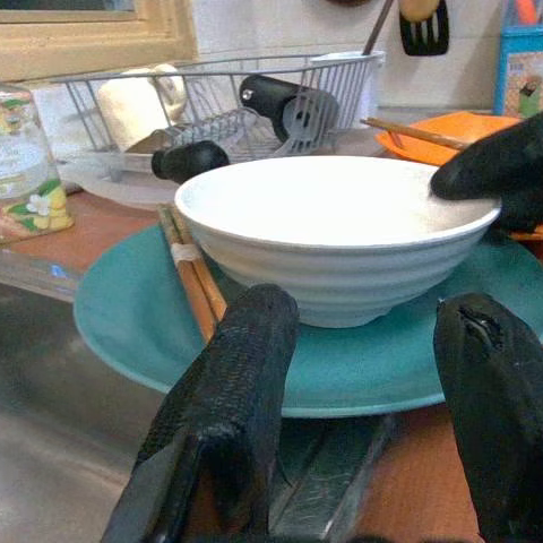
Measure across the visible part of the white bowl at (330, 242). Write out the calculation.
Actual span ≈ 12.1 cm
Opposite edges: (199, 242), (475, 242)
Span in the image = 475 − 199 = 276 px
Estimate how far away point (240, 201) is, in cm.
28.0
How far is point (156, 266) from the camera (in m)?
0.258
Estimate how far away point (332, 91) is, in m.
0.599
